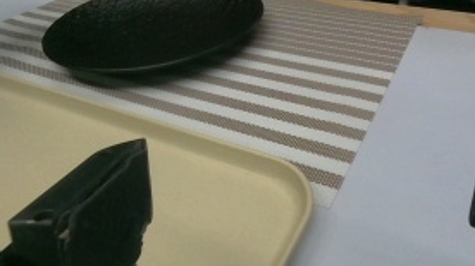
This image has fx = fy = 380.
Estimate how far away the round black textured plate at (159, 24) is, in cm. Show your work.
Real size ≈ 20.6 cm
Edge pixels: (44, 50), (263, 2)
Apparent size = sqrt((263 - 44)^2 + (50 - 2)^2) = 224 px
Depth = focal length * real size / apparent size = 380 * 20.6 / 224 = 34.9 cm
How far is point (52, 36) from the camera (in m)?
0.351
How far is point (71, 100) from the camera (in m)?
0.279
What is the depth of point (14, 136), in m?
0.265
